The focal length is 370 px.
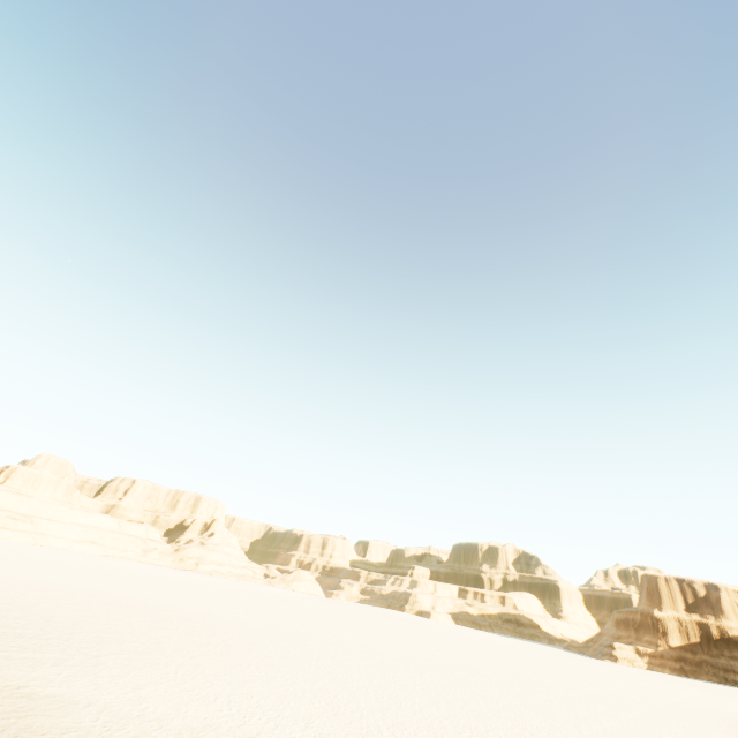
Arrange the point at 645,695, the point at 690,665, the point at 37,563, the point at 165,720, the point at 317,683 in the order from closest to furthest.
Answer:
the point at 165,720, the point at 317,683, the point at 645,695, the point at 37,563, the point at 690,665

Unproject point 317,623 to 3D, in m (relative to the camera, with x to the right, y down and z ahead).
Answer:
(-5.19, 25.73, 37.34)

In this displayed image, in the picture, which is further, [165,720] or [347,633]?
[347,633]

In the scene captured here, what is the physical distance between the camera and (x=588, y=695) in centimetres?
2595

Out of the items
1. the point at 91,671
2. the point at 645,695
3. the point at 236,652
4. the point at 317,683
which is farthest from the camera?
the point at 645,695

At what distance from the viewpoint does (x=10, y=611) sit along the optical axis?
1736 centimetres

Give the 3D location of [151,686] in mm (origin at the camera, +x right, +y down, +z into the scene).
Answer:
(-6774, 9901, 11500)

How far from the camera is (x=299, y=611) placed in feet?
150

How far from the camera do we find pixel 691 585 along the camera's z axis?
6475 cm

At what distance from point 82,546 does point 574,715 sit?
93.2 m

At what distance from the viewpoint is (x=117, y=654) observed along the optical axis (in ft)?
46.1

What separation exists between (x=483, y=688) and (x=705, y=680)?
61000mm

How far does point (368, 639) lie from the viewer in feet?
107

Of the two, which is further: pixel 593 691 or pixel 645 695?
pixel 645 695

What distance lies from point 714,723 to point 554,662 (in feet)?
79.2

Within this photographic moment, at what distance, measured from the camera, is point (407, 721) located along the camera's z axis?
13.0 metres

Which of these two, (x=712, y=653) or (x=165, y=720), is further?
(x=712, y=653)

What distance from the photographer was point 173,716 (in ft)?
31.9

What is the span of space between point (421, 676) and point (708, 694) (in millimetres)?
47878

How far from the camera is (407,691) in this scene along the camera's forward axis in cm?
1720

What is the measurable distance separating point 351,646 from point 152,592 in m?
21.8

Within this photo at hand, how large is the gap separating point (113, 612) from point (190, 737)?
18.0 meters

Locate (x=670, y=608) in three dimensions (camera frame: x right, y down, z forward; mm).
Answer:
(52223, 41439, 63906)
